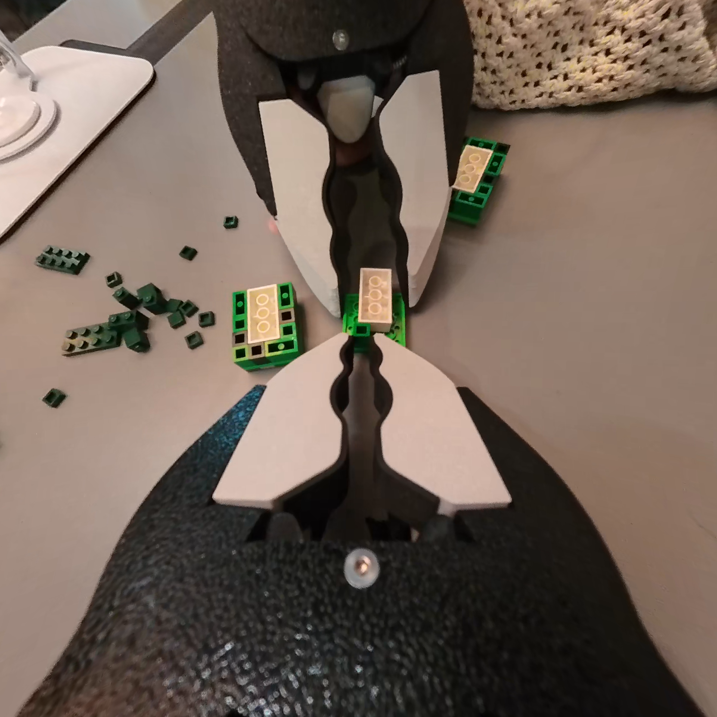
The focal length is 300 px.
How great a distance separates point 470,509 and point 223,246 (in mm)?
199

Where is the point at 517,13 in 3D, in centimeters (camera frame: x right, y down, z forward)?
(9.0, -19.6, 17.1)

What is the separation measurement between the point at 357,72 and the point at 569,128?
0.535 ft

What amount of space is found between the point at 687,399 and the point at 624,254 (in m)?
0.080

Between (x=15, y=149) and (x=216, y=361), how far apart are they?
26.2 centimetres

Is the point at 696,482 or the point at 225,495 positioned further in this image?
the point at 696,482

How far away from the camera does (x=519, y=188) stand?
18.7 cm

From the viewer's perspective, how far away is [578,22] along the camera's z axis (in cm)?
17.3

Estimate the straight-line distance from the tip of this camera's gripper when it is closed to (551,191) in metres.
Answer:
0.154

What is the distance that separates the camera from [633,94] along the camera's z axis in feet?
0.640

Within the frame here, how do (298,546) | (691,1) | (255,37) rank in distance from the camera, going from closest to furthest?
(298,546) → (255,37) → (691,1)

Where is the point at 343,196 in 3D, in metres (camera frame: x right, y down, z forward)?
(-0.010, -0.107, 0.198)

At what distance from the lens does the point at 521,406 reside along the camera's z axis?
0.141 metres

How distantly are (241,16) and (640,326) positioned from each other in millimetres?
213

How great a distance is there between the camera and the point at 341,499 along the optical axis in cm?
7.6

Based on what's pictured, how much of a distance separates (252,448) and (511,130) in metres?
0.255

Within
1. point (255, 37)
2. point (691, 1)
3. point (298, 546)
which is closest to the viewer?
point (298, 546)

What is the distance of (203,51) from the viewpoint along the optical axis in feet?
0.906

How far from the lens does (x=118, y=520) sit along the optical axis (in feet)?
0.458

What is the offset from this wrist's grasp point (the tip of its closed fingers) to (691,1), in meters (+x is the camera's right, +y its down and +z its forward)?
(0.172, -0.176, 0.012)

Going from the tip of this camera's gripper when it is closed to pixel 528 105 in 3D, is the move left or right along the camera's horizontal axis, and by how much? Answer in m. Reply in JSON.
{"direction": "right", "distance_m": 0.115}

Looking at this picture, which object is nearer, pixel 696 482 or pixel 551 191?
pixel 696 482

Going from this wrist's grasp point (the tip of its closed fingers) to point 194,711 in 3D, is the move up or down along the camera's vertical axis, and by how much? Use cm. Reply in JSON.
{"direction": "down", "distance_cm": 5.2}

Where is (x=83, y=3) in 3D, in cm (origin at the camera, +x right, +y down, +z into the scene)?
(-30.6, -39.5, 33.5)

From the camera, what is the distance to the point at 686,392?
136 millimetres

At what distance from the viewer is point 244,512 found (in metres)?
0.061

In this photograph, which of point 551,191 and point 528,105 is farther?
point 528,105
